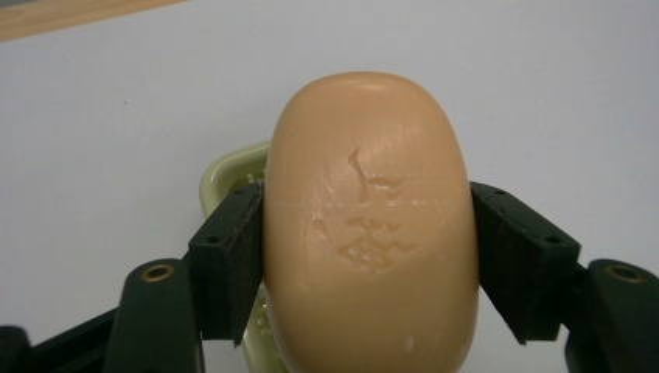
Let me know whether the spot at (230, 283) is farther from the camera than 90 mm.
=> No.
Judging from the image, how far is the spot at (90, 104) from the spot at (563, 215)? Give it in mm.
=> 298 mm.
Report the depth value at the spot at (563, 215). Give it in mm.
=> 192 mm.
